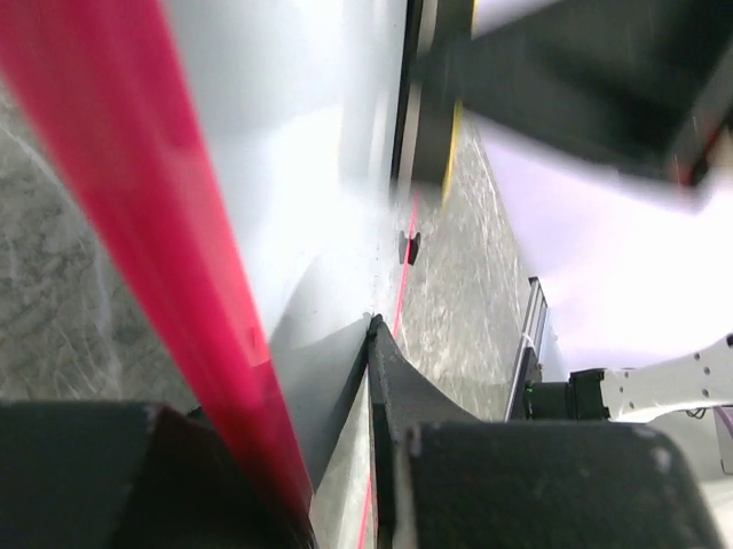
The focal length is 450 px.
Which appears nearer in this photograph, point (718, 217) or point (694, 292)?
point (718, 217)

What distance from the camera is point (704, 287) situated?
2.497 feet

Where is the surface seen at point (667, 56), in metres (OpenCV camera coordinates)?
(0.081, -0.059, 0.118)

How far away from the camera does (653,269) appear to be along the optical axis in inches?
30.67

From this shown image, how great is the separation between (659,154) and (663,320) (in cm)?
85.6

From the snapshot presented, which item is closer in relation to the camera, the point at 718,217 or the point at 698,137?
the point at 698,137

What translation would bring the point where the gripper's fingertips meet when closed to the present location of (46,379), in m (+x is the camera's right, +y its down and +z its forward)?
(-0.122, 0.023, 0.028)

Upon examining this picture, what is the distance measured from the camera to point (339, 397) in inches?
4.48

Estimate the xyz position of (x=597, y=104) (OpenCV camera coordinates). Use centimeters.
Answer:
(6.5, -4.9, 12.5)

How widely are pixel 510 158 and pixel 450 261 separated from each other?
333 mm

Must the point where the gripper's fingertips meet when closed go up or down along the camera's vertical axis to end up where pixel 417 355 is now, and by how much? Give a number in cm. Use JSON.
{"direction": "down", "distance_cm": 5.7}

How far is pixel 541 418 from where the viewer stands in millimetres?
630

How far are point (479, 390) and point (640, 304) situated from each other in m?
0.473

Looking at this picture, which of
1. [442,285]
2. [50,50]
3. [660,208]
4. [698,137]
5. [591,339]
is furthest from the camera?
[591,339]

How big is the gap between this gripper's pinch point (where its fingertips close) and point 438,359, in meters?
0.336

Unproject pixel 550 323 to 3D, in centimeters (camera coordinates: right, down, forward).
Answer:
(37.7, 9.3, 90.9)

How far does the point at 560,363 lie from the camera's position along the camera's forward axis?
3.060 ft

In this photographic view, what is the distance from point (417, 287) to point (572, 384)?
319 millimetres

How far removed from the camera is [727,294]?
754 mm

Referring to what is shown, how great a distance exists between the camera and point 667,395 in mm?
479

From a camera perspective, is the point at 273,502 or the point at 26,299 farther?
the point at 26,299

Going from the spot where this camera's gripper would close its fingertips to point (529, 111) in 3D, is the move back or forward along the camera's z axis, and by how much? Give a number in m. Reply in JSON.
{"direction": "back", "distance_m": 0.020}

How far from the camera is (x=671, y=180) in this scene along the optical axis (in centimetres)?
11.9

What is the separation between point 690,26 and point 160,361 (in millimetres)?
237

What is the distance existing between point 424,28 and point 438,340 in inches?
14.88

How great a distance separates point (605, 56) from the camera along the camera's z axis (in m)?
0.122

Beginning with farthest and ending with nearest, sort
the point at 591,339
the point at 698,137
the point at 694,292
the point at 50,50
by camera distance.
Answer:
the point at 591,339 > the point at 694,292 > the point at 698,137 > the point at 50,50
